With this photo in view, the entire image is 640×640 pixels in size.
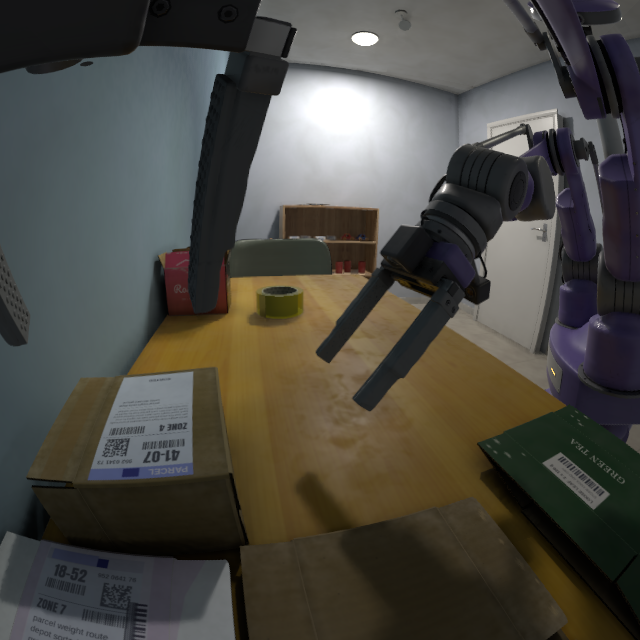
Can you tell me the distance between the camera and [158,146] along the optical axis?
23.10 inches

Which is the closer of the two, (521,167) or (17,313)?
(17,313)

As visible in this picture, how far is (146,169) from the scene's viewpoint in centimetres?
52.7

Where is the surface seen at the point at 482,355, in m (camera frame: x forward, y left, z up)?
(0.506, -0.284, -0.062)

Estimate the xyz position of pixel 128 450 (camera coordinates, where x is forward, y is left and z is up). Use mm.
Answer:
(166, 122, -83)

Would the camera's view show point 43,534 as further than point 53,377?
No

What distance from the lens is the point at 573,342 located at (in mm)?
561

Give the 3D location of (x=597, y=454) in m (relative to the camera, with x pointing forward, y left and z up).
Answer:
(0.218, -0.283, -0.137)

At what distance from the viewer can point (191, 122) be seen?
92.0cm

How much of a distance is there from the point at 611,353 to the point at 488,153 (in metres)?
0.382

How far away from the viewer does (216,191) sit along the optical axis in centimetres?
9.4

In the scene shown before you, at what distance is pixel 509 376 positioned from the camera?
0.431 meters

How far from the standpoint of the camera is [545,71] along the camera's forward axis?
165.3 centimetres

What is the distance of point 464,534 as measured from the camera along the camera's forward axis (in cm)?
17.7

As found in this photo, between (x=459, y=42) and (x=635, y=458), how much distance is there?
301.5cm

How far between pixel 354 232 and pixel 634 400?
9.830 feet

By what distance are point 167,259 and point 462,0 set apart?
2.420m

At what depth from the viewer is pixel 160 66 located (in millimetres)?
487

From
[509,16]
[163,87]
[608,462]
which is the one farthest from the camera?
[509,16]

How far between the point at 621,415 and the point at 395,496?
1.702 feet

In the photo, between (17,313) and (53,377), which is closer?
(17,313)

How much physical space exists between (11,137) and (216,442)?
0.301m

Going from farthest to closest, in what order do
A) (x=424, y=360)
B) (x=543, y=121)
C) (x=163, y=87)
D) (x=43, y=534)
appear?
(x=543, y=121) > (x=163, y=87) > (x=424, y=360) > (x=43, y=534)
